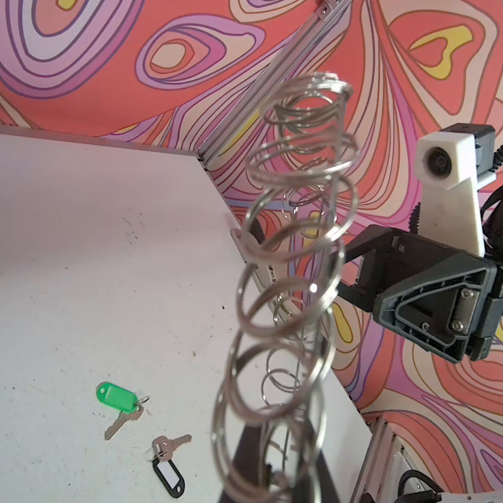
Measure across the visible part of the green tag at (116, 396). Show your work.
Physical span ≈ 4.7 cm
Opposite edges: (97, 388), (135, 405)
Span in the image = √((135 − 97)² + (405 − 388)²) = 42 px
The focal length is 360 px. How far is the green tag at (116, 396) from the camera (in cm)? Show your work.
Distance = focal length × physical span / span in the image = 360 × 4.7 / 42 = 40.3 cm
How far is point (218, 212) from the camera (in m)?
0.802
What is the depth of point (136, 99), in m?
0.673
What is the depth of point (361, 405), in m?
0.836
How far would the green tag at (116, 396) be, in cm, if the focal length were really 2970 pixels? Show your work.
Distance = focal length × physical span / span in the image = 2970 × 4.7 / 42 = 332.4 cm
